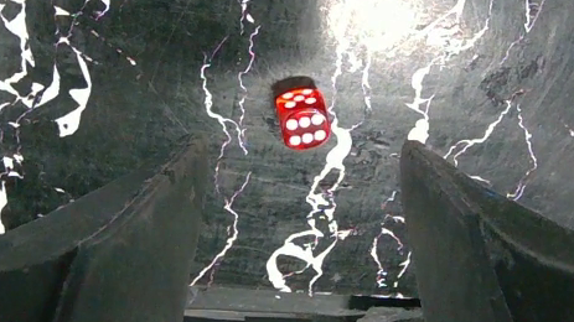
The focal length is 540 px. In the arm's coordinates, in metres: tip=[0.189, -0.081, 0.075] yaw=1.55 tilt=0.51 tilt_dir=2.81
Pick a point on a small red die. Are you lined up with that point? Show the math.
Small red die: at (301, 112)
Where the gripper would land: (275, 71)
Offset right in the image ≈ 0.007 m
Offset up in the image ≈ -0.010 m
Image right, in the arm's axes = (cos(yaw), sin(yaw)) = (cos(1.55), sin(1.55)) = (0.021, 1.000)
Image up, in the arm's axes = (-sin(yaw), cos(yaw)) = (-1.000, 0.021)
Move = offset right × image right + offset up × image up = 0.007 × (0.021, 1.000) + (-0.010) × (-1.000, 0.021) = (0.010, 0.007) m
Goal = tip + move = (0.189, -0.081) + (0.010, 0.007) = (0.199, -0.074) m
Distance to move = √(0.010² + 0.007²) = 0.012 m
Lined up (within 0.02 m)? 0.012 < 0.02, so yes
